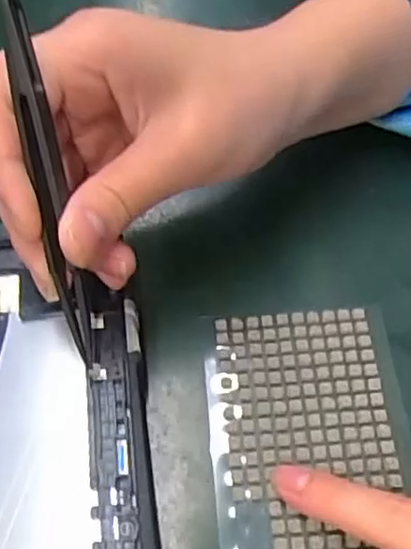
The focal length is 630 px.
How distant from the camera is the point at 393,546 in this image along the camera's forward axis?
0.182m

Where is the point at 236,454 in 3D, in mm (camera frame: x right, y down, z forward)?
(11, 63, 219)

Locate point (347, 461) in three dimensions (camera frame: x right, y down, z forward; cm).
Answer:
(4.9, 6.5, 21.7)

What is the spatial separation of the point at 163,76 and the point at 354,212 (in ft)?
0.377

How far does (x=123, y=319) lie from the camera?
22.7cm

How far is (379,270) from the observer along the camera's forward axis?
0.263 meters

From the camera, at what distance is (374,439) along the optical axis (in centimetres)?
22.1

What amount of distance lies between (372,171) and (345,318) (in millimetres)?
76

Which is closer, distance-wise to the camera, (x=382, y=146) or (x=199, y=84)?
(x=199, y=84)

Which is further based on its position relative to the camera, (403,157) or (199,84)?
(403,157)

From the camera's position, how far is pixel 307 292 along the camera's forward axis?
25.5 centimetres

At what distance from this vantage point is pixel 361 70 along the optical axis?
0.247m

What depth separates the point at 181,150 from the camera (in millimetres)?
196

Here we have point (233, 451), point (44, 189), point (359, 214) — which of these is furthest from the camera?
point (359, 214)

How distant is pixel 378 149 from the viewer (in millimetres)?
290

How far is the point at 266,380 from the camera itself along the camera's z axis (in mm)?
234

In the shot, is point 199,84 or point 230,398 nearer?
point 199,84

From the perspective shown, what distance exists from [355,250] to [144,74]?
0.119 meters

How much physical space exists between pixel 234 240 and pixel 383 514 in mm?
124

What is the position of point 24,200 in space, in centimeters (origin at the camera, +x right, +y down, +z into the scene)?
(-5.3, -2.2, 18.7)

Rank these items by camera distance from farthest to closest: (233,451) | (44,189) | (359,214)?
1. (359,214)
2. (233,451)
3. (44,189)

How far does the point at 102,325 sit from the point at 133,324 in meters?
0.011

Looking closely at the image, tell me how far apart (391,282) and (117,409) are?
12.5 cm
